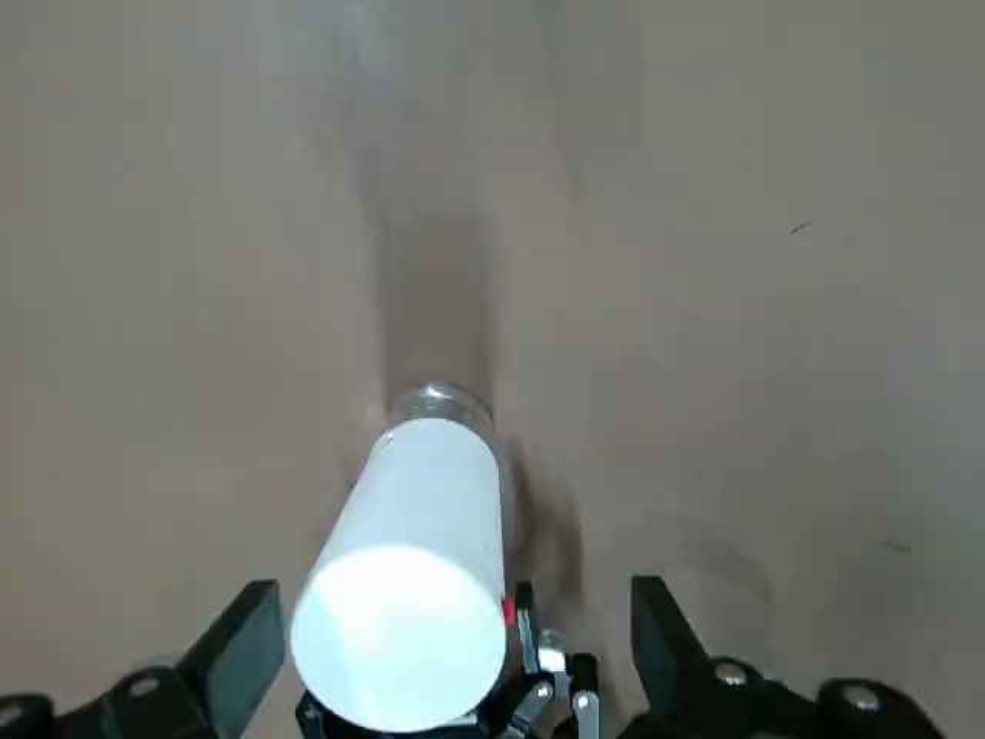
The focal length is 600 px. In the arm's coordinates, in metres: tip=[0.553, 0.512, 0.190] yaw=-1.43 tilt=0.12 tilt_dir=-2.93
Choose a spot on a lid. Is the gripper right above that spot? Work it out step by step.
Lid: at (408, 616)
Where the gripper would land: (463, 560)
Gap right in the image ≈ -0.015 m
Gap up in the image ≈ -0.010 m
Image right, in the arm's axes = (cos(yaw), sin(yaw)) = (cos(-1.43), sin(-1.43)) = (0.140, -0.990)
Image up, in the arm's axes = (-sin(yaw), cos(yaw)) = (0.990, 0.140)
Move = gap right × image right + gap up × image up = -0.015 × (0.140, -0.990) + (-0.010) × (0.990, 0.140) = (-0.012, 0.013) m
Goal = tip + move = (0.553, 0.512) + (-0.012, 0.013) = (0.541, 0.525) m
Length of the move = √((-0.012)² + 0.013²) = 0.018 m
Lined up (within 0.02 m)? 0.018 < 0.02, so yes
